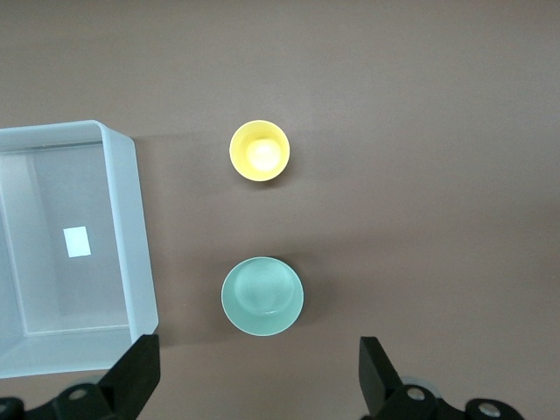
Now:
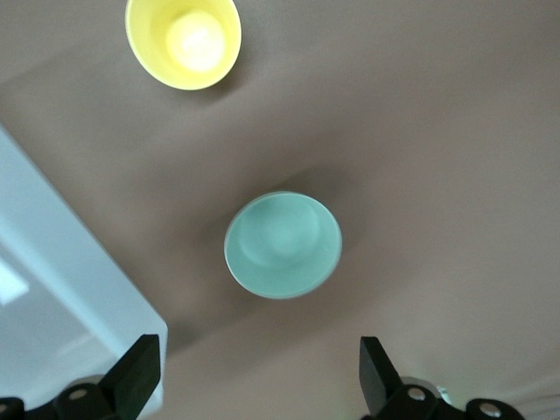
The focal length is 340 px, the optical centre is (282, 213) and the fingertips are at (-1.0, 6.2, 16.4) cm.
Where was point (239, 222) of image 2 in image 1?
[239, 269]
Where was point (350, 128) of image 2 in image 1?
[336, 237]
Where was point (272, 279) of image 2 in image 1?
[247, 319]
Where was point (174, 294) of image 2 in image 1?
[176, 302]
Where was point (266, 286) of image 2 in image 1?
[241, 322]
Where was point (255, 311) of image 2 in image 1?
[229, 337]
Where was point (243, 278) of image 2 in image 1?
[228, 310]
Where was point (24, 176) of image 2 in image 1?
[134, 186]
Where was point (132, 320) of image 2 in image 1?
[143, 310]
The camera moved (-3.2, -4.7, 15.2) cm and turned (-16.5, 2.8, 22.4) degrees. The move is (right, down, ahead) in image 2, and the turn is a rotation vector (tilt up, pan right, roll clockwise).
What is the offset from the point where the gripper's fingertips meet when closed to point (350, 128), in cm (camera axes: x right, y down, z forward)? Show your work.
Same point in image 1: (336, 237)
Lens distortion: small
With the camera's turn undone = (336, 237) rotated by (16.5, -2.8, -22.4) degrees = (307, 121)
Shift in x = 307 − 350 = -43 px
Pixels from centre = 307 − 282 = 25 px
Depth = (focal length × move right − pixels from centre × move ahead) ÷ shift = (340 × (-3.2) − 25 × 15.2) ÷ (-43) = (-1088 − 380) ÷ (-43) = -1468 ÷ (-43) = 34.1 cm
Right of the camera = (x − centre x) × depth ÷ focal length = (350 − 282) × 34.1 ÷ 340 = 6.8 cm
Down from the camera = (y − centre y) × depth ÷ focal length = (128 − 213) × 34.1 ÷ 340 = -8.5 cm
Offset = (right, down, depth) − fingertips = (6.8, -8.5, 34.1) − (-1.0, 6.2, 16.4) = (7.8, -14.7, 17.7) cm
Is that point where the fingertips would close? no
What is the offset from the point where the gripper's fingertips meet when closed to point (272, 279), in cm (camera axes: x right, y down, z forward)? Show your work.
Same point in image 1: (247, 319)
Lens distortion: small
With the camera's turn undone = (247, 319) rotated by (16.5, -2.8, -22.4) degrees = (255, 229)
Shift in y = 229 − 279 = -50 px
Pixels from centre = 229 − 213 = 16 px
Depth = (focal length × move down − pixels from centre × move ahead) ÷ shift = (340 × (-4.7) − 16 × 15.2) ÷ (-50) = (-1598 − 243.2) ÷ (-50) = -1841.2 ÷ (-50) = 36.8 cm
Right of the camera = (x − centre x) × depth ÷ focal length = (272 − 282) × 36.8 ÷ 340 = -1.1 cm
Down from the camera = (y − centre y) × depth ÷ focal length = (279 − 213) × 36.8 ÷ 340 = 7.1 cm
Offset = (right, down, depth) − fingertips = (-1.1, 7.1, 36.8) − (-1.0, 6.2, 16.4) = (-0.1, 0.9, 20.4) cm
Is that point where the fingertips would close? no
